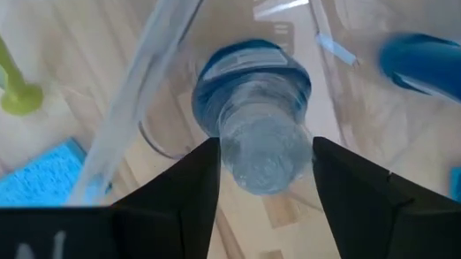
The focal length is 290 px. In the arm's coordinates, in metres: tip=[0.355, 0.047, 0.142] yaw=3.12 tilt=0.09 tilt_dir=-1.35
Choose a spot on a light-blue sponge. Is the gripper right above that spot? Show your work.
Light-blue sponge: pixel (37, 186)
Going straight down, the gripper lands at: (269, 152)
Gap right in the image: about -0.211 m
Gap up in the image: about -0.100 m
Image right, in the arm's axes = (cos(yaw), sin(yaw)) = (cos(3.12), sin(3.12)) = (-1.000, 0.022)
Image up, in the arm's axes = (-sin(yaw), cos(yaw)) = (-0.022, -1.000)
Move = gap right * image right + gap up * image up = -0.211 * (-1.000, 0.022) + (-0.100) * (-0.022, -1.000) = (0.213, 0.095) m
New position = tip + move = (0.355, 0.047) + (0.213, 0.095) = (0.568, 0.142) m
Distance to move = sqrt(0.213^2 + 0.095^2) = 0.233 m
Lined up (within 0.02 m)? 0.233 >= 0.02, so no
